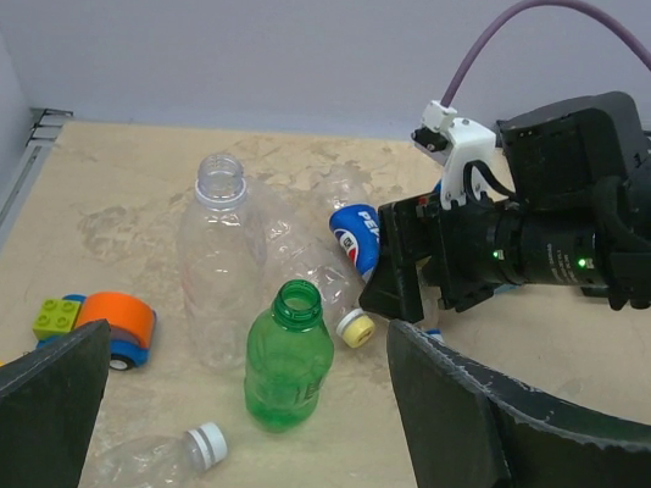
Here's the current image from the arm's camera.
In the camera image, is the upright green bottle up or down from the white cap seen at x=206, y=447? up
Would the gripper have to move left to line up with the white cap seen at x=206, y=447? Reply YES or NO. YES
Gripper needs clearance from the yellow cap seen at x=354, y=330. Right or left? left
Which sideways direction, as seen in the image, moves the gripper away from the upright green bottle? left
The yellow cap seen at x=354, y=330 doesn't move. Which direction in the frame, up or down, does the white cap seen at x=206, y=447 have to travel to reach it? up
